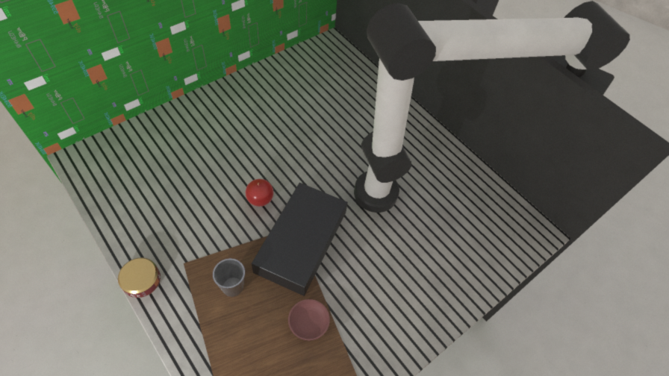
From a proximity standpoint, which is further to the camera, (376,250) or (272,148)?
(272,148)

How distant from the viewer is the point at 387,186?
1157 mm

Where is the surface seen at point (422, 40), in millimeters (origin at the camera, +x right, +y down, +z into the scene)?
(141, -238, 757)

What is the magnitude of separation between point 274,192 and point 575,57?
2.460ft

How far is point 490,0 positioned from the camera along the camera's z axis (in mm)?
2003

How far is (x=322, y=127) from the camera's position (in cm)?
135.4

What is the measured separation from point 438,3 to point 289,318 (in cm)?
84.3

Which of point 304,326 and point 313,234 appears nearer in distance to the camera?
point 304,326

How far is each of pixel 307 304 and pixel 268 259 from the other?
0.133 meters

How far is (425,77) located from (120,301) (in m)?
1.316

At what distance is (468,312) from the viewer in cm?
108.0

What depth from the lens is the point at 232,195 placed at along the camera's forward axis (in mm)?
1209

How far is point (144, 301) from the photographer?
1.042 meters

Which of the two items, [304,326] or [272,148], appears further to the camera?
[272,148]

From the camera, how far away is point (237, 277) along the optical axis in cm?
108.0

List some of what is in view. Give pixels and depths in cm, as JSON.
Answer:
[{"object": "cup", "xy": [229, 277], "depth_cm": 107.6}, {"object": "can", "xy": [139, 277], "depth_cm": 103.5}, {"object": "box", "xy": [299, 239], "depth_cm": 109.0}, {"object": "bowl", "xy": [308, 319], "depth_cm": 104.0}]

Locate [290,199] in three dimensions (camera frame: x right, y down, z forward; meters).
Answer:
(-0.107, 0.028, 1.147)

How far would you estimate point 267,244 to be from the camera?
107.7 cm
